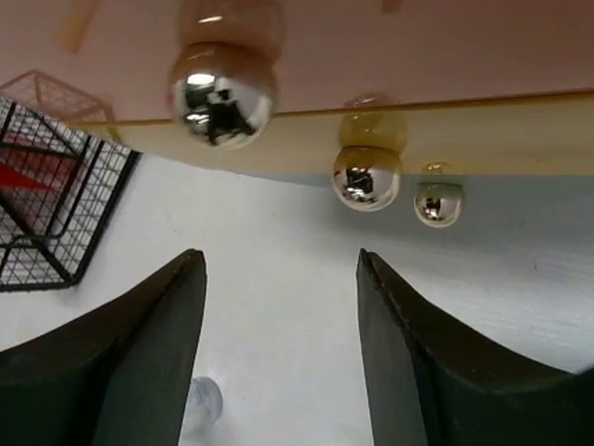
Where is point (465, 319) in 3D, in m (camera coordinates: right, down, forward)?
(0.089, 0.050, 0.285)

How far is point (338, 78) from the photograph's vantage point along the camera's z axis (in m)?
0.114

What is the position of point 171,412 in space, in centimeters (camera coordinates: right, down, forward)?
(-2.6, 3.9, 11.3)

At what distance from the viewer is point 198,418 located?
360 mm

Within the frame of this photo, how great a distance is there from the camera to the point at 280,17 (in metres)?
0.091

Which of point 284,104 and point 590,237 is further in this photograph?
point 590,237

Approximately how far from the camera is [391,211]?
12.32 inches

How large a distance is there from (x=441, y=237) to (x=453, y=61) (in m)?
0.207

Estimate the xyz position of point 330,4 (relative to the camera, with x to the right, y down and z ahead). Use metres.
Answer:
(0.005, -0.034, 0.084)

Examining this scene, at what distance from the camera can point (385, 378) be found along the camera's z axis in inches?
4.07

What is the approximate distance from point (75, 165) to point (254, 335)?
0.234 meters

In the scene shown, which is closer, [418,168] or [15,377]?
[15,377]

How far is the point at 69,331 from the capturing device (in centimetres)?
9.1

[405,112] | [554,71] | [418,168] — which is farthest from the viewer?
[418,168]

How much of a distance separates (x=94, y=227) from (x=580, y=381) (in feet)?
1.460

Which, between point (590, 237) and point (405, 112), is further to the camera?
point (590, 237)

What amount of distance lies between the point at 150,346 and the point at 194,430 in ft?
1.010

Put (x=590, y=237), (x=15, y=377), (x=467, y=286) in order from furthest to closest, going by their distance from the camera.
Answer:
(x=467, y=286)
(x=590, y=237)
(x=15, y=377)

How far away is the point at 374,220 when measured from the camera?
0.318 m

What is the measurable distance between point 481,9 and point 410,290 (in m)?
0.059

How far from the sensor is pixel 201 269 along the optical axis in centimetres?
14.6

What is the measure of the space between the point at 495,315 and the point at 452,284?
0.087ft

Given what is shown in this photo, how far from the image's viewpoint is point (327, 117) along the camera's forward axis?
141 millimetres
